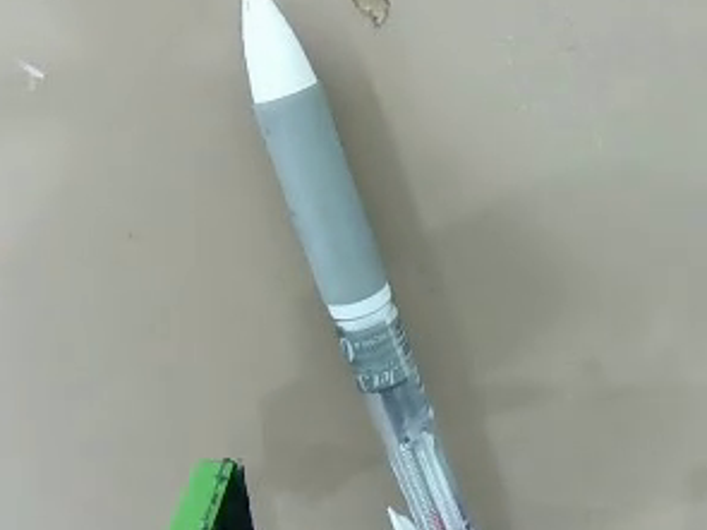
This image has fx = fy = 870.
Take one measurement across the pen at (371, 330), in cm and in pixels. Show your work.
True span ≈ 1.0 cm
Opposite edges: (340, 342), (399, 321)
Apparent span = √((399 - 340)² + (342 - 321)²) = 63 px
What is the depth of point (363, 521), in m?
0.164
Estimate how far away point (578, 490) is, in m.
0.166
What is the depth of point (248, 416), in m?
0.154
